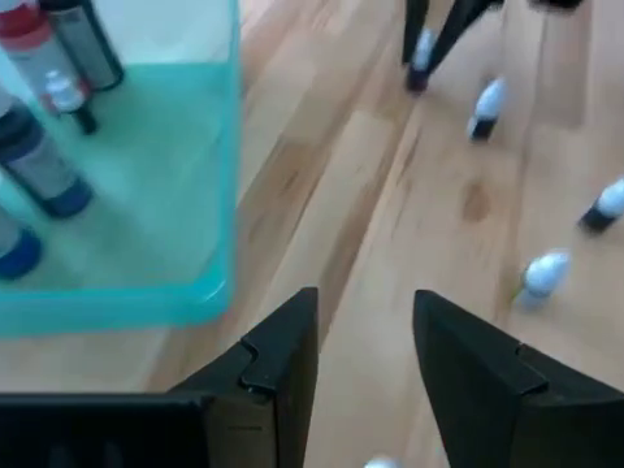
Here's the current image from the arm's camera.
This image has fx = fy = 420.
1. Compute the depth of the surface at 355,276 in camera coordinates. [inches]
10.5
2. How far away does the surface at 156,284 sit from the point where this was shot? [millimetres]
264
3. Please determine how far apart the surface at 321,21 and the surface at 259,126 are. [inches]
5.8
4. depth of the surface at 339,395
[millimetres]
230
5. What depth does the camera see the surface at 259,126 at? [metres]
0.332
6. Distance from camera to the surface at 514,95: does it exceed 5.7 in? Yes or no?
yes
